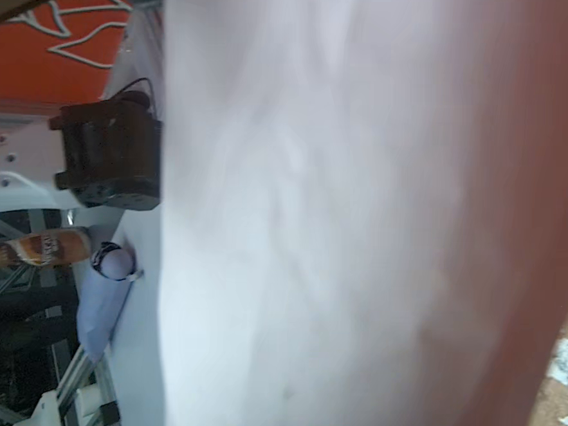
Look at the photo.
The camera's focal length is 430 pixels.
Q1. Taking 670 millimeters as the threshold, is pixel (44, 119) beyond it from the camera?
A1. no

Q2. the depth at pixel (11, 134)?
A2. 330 millimeters

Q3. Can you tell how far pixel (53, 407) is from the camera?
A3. 942 millimeters

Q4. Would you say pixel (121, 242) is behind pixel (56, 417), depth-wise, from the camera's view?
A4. no

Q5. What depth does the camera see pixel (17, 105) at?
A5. 347 millimeters

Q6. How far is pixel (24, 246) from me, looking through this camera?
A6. 739 millimeters

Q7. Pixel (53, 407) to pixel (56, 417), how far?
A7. 21 millimeters

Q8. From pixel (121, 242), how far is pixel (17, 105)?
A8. 364 millimeters

